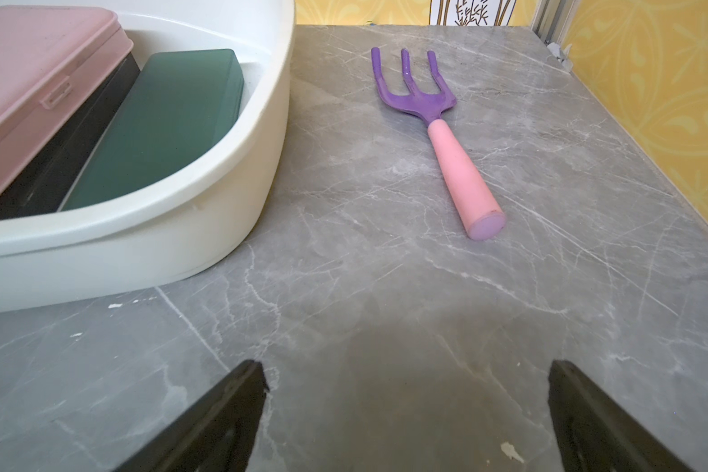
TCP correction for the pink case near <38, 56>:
Left 9.3 inches, up 3.1 inches
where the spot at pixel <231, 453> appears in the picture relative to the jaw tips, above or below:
Below
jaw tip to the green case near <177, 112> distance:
9.1 inches
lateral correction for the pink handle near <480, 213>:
Right
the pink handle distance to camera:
7.5 inches
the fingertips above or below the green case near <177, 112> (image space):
Below
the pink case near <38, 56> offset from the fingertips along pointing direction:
6.0 inches
